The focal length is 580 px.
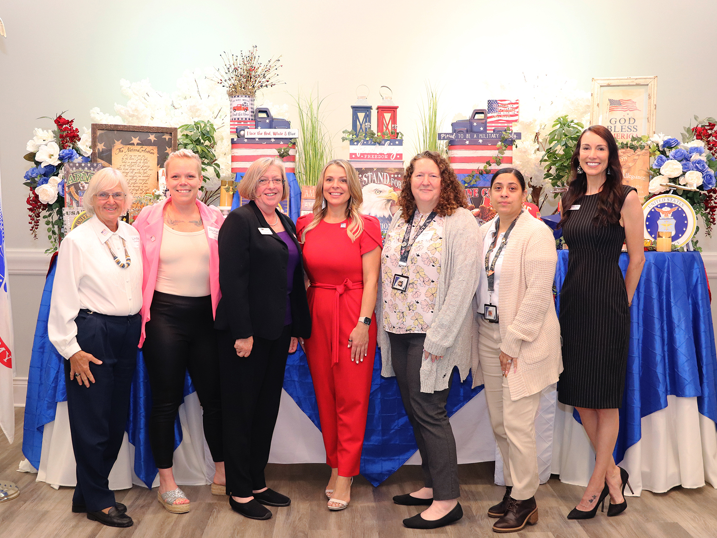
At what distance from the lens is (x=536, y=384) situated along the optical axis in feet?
8.10

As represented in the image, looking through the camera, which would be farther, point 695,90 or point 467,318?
point 695,90

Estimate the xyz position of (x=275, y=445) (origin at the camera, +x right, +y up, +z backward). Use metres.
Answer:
(-0.44, -0.94, -3.10)

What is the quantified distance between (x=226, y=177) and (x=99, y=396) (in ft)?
5.23

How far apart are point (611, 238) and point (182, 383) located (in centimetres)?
206

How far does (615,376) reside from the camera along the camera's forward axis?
103 inches

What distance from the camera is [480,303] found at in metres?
2.63

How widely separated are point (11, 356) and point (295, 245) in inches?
61.1

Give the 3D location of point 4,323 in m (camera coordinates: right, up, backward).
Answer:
(-1.77, -0.27, -2.87)

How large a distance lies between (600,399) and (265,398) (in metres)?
1.51

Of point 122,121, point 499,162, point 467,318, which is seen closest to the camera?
point 467,318

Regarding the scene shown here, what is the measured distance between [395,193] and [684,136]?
183 centimetres

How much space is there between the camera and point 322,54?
437cm

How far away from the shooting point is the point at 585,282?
2.62m

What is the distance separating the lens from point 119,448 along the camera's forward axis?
2673 mm

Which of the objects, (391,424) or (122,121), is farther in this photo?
(122,121)

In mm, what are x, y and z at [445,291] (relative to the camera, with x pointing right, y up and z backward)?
(371, -95, -2500)

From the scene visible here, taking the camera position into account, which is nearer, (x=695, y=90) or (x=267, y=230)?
(x=267, y=230)

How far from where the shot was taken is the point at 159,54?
14.4 feet

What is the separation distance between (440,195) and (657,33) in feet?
9.66

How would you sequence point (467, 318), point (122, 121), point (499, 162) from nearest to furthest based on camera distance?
point (467, 318) → point (499, 162) → point (122, 121)

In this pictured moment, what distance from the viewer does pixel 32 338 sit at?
4444 mm

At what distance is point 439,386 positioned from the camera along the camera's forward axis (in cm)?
251
